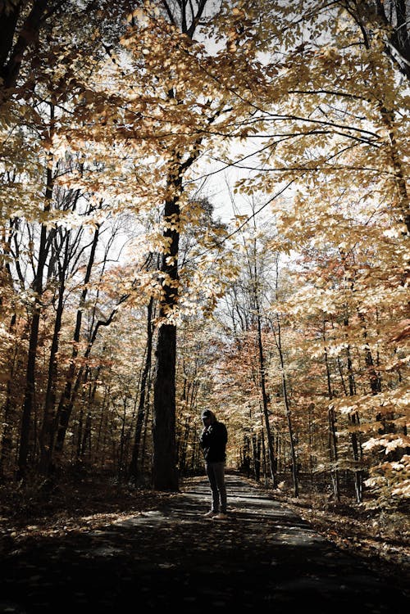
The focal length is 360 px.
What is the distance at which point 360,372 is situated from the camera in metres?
12.3

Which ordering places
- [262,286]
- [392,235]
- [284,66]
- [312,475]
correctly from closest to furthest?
[284,66], [392,235], [262,286], [312,475]

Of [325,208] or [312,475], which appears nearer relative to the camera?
[325,208]

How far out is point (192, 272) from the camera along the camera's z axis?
566 cm

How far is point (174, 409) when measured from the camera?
10.4m

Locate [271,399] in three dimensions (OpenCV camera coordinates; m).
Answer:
(3.71, 5.23, 20.11)

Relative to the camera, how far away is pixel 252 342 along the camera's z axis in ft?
66.1

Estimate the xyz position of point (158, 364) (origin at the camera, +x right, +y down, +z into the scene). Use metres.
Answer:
(-1.34, 1.68, 10.38)

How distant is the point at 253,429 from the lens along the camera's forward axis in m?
19.1

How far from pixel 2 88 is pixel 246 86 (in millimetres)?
2748

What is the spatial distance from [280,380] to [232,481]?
9753 mm

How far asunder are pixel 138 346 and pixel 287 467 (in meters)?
26.4

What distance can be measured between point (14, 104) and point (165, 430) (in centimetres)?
835

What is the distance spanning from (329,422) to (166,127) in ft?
48.9

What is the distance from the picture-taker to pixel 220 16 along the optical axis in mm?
4578

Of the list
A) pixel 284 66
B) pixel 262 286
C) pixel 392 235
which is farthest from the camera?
pixel 262 286

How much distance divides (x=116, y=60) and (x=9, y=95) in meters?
4.78

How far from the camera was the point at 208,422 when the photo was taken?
6594 mm

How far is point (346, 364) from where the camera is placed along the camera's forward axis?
15945 millimetres

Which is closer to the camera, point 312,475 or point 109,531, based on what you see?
point 109,531

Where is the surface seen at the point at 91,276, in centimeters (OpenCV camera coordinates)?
(-585, -159, 1845)

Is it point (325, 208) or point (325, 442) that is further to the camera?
point (325, 442)

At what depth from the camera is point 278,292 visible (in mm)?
14836
